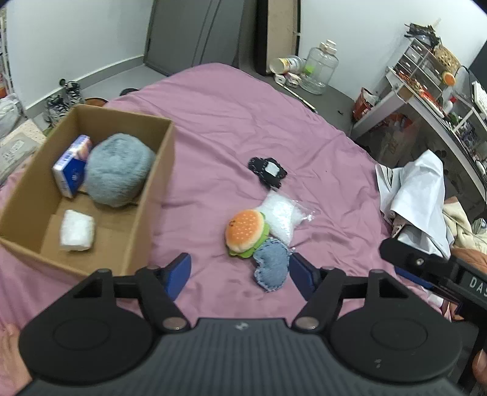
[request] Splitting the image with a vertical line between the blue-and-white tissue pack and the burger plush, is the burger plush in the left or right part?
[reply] right
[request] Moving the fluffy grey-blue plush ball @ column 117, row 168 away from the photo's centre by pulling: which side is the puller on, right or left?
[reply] left
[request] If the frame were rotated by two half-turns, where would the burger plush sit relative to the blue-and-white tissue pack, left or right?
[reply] right
